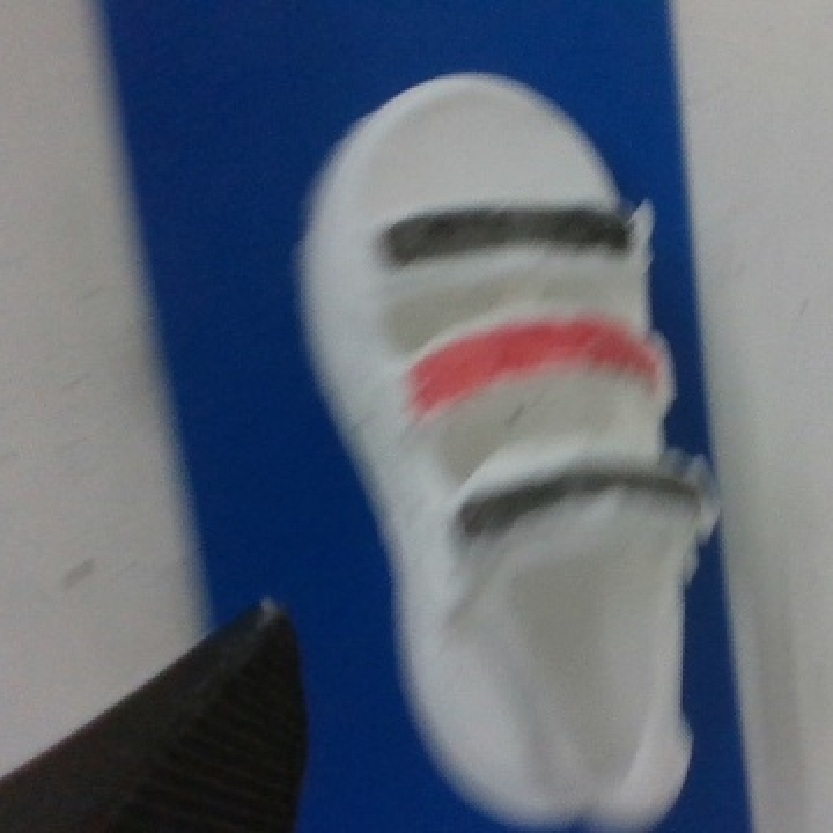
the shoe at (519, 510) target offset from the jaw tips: 0.01 m left / 0.00 m up / 0.05 m forward.
